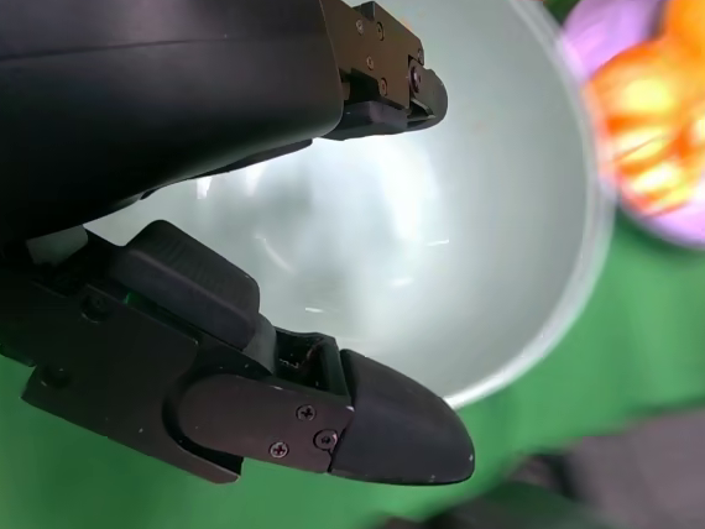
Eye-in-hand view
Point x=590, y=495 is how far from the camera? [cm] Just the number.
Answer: 25.2
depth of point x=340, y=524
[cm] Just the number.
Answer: 21.3
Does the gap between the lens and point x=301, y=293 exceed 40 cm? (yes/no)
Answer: no
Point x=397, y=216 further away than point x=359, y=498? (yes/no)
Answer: yes
